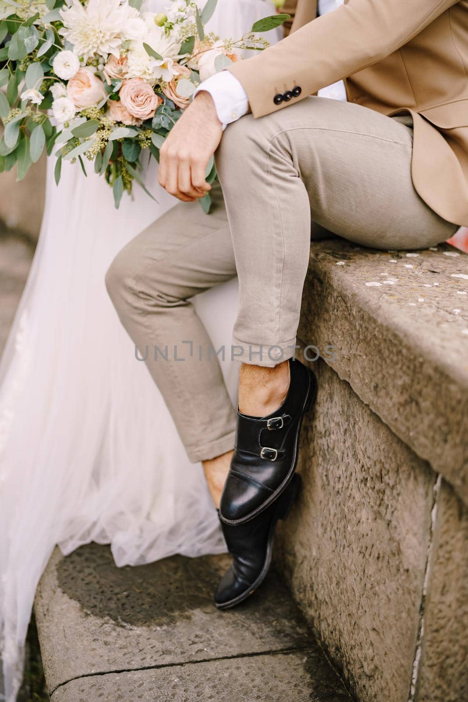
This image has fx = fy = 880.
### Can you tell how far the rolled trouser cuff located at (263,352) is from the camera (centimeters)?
From the lens, the rolled trouser cuff located at (263,352) is about 146 cm away.

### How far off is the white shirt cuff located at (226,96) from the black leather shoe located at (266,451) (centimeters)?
The distance of the black leather shoe located at (266,451) from the white shirt cuff located at (226,96) is about 60 cm.

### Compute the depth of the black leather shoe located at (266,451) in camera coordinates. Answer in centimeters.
The black leather shoe located at (266,451) has a depth from the camera of 154 cm.

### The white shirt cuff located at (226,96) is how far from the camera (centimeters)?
From the lens, the white shirt cuff located at (226,96) is about 139 cm away.

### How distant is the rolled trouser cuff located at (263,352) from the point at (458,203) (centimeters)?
The actual distance between the point at (458,203) and the rolled trouser cuff located at (263,352) is close to 43 cm.

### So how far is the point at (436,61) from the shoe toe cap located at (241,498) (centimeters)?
The point at (436,61) and the shoe toe cap located at (241,498) are 84 cm apart.

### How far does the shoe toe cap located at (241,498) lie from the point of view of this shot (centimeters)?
The shoe toe cap located at (241,498) is at a depth of 155 cm.

